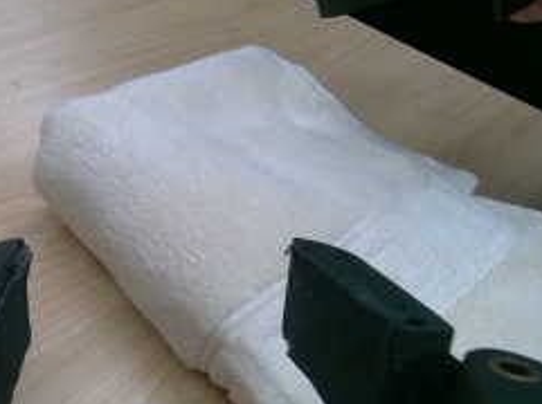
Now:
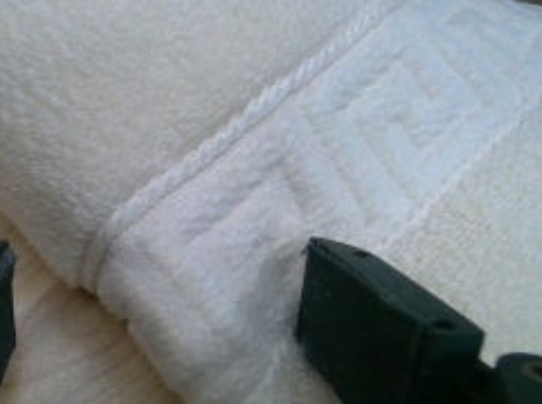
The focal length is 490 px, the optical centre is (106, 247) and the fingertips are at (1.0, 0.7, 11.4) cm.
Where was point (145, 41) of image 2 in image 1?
[242, 229]
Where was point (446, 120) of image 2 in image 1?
[426, 280]
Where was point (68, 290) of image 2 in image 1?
[185, 370]
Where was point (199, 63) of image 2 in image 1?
[272, 242]
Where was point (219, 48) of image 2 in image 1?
[283, 235]
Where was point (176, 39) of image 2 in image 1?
[259, 228]
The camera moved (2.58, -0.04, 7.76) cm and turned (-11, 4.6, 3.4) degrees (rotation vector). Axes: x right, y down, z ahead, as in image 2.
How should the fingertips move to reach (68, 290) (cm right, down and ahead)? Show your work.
In image 1: (185, 370)
Lens distortion: small
With the camera's turn undone = (185, 370) rotated by (11, -4.6, -3.4) degrees = (147, 269)
Parallax in x = 147 - 68 = 79 px
Pixels from centre = 147 - 106 = 41 px
Depth = (focal length × move right - pixels from centre × move ahead) / parallax = (490 × 2.58 - 41 × 7.76) / 79 = (1264.2 - 318.16) / 79 = 946.04 / 79 = 12.0 cm
Right of the camera = (x - centre x) × depth / focal length = (68 - 106) × 12.0 / 490 = -0.9 cm
Down from the camera = (y - centre y) × depth / focal length = (290 - 247) × 12.0 / 490 = 1.1 cm
From the fingertips = (right, down, depth) - fingertips = (-0.9, 1.1, 12.0) - (1.0, 0.7, 11.4) = (-1.9, 0.4, 0.6) cm
If I closed now, would that point be between the fingertips? yes
